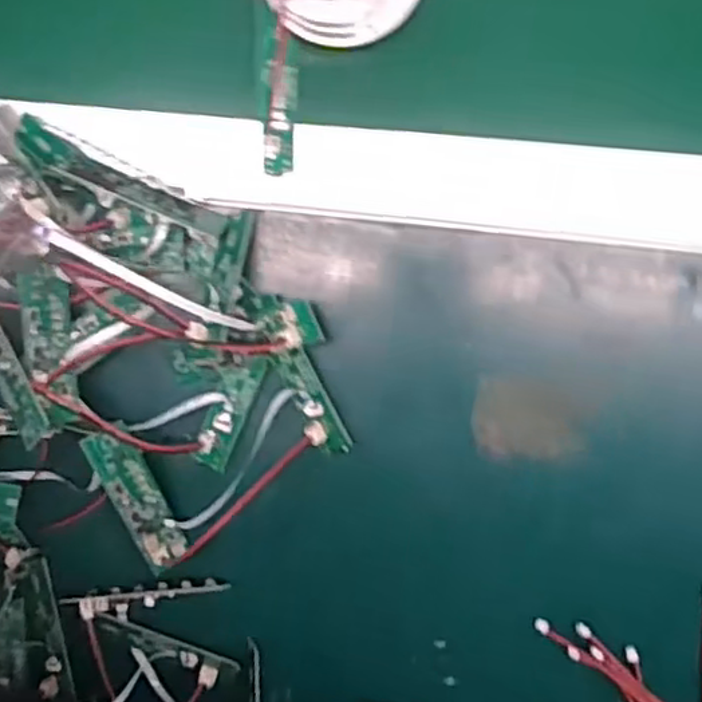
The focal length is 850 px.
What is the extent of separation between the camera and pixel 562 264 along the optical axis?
1.332ft

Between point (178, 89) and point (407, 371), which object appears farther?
point (178, 89)

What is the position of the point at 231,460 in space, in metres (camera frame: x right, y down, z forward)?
(-0.059, 0.053, 0.413)

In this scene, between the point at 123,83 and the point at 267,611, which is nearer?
the point at 267,611

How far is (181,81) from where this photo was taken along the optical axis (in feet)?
1.858

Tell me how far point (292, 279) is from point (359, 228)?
40mm

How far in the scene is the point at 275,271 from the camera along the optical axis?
16.34 inches

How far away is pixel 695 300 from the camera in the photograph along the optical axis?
400 mm

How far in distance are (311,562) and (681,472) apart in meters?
0.176

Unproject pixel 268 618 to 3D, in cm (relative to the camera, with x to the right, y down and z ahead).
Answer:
(-4.1, 13.3, 42.0)

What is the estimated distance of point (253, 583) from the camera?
416mm

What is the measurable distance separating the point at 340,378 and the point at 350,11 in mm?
165

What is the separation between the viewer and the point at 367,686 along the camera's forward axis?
0.423 metres

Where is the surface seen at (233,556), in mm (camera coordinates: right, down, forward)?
(-58, 101, 413)

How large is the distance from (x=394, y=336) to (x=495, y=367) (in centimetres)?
4.9

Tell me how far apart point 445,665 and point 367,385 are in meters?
0.141

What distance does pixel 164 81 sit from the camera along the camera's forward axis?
566 mm

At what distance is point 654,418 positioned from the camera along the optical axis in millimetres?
408

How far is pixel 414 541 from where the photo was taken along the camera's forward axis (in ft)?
1.378

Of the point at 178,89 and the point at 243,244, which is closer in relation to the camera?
the point at 243,244

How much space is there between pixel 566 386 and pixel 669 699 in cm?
15.2
